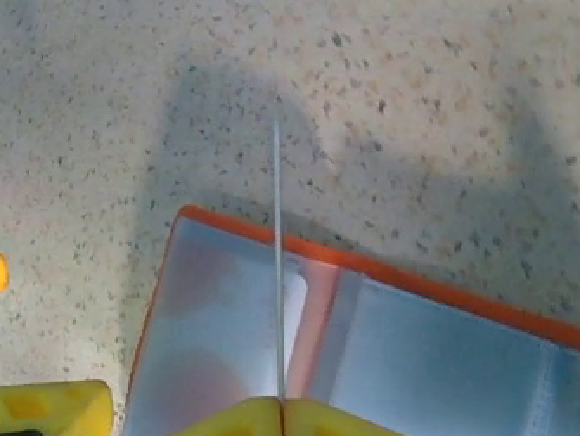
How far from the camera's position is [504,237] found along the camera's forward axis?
0.170 metres

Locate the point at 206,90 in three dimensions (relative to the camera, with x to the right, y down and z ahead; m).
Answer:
(-0.031, -0.047, 0.248)

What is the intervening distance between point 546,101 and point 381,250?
0.059 metres

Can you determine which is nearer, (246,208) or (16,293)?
(246,208)

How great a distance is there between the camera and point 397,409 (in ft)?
0.553

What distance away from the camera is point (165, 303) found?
227 millimetres

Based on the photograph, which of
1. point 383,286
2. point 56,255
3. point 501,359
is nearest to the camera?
point 501,359

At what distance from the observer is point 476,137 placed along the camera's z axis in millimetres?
177

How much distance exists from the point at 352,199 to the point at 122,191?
0.113 meters

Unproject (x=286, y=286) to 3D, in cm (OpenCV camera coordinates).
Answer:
(-0.1, 1.9, 19.5)

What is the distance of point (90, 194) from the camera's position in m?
0.288

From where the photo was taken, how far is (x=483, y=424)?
6.14 inches

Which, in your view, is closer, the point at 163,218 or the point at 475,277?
the point at 475,277

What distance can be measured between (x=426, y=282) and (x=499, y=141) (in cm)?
4.1

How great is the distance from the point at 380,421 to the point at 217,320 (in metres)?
0.062

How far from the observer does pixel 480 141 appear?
0.177m

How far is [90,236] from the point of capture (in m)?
0.283

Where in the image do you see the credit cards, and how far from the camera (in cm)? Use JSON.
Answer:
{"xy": [213, 326], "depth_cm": 21.0}
